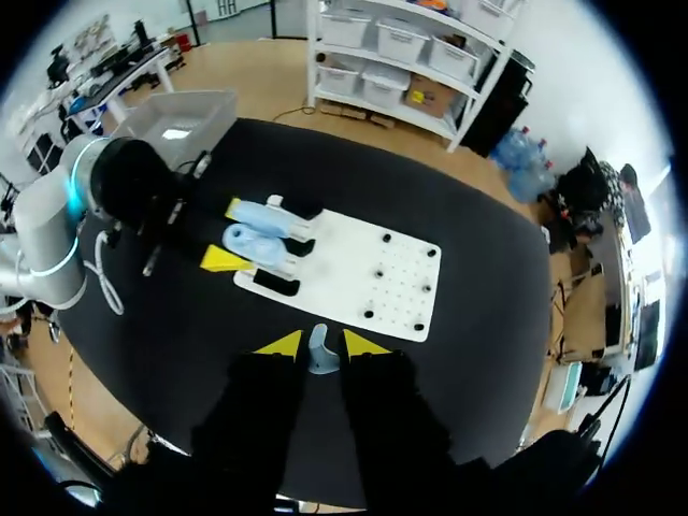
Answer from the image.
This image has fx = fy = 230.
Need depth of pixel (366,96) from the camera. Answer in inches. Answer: 51.8 inches
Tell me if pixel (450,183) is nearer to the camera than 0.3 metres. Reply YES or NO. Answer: NO
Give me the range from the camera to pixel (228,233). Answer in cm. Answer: 16.6 centimetres
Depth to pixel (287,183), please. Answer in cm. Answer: 38.0 centimetres
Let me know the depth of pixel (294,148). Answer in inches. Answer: 16.2 inches
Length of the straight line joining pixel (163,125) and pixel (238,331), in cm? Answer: 58.9 centimetres
